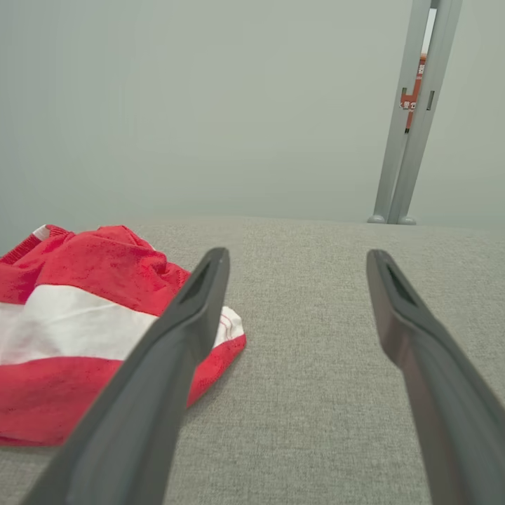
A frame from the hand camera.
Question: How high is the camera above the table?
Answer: around 195 mm

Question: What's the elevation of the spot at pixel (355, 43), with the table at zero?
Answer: around 188 mm

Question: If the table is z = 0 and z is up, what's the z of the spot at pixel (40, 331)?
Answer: around 62 mm

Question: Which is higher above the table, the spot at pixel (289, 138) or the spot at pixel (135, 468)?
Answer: the spot at pixel (135, 468)

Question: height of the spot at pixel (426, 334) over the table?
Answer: around 140 mm

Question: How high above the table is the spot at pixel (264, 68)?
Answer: around 141 mm

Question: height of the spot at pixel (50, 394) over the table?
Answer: around 42 mm

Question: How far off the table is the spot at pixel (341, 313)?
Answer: around 0 mm

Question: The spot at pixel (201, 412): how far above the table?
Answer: around 0 mm

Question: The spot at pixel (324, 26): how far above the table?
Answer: around 211 mm

